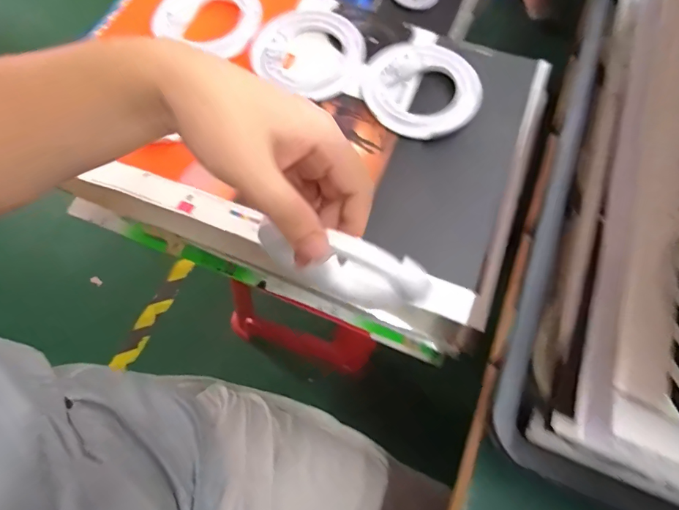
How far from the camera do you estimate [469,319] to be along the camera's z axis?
16.16 inches

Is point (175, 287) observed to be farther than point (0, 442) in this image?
Yes

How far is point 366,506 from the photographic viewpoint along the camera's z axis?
48.2 centimetres

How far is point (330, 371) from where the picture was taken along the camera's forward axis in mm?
1028

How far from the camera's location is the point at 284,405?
0.584 metres

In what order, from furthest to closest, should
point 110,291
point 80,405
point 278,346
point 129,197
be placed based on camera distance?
point 110,291
point 278,346
point 129,197
point 80,405

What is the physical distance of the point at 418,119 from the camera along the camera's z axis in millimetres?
509

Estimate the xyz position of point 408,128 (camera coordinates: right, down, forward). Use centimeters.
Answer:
(7.9, -14.5, 50.7)

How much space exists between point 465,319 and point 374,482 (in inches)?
8.89

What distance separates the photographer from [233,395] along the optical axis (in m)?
0.528

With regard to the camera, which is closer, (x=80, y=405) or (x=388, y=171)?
(x=80, y=405)

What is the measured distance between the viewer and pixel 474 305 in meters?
0.414

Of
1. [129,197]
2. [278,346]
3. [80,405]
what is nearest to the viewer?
[80,405]

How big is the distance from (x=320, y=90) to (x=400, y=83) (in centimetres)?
9.7

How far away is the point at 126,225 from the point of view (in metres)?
0.637

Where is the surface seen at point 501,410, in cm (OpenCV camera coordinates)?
(10.6, 10.1, 28.9)

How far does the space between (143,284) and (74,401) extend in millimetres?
847

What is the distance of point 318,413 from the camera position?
1.961ft

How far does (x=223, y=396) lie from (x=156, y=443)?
10.5cm

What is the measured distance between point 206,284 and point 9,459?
993 millimetres

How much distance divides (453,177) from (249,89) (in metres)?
0.331

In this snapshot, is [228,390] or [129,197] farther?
[228,390]

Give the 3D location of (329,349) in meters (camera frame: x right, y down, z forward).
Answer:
(-0.023, 0.218, 1.020)
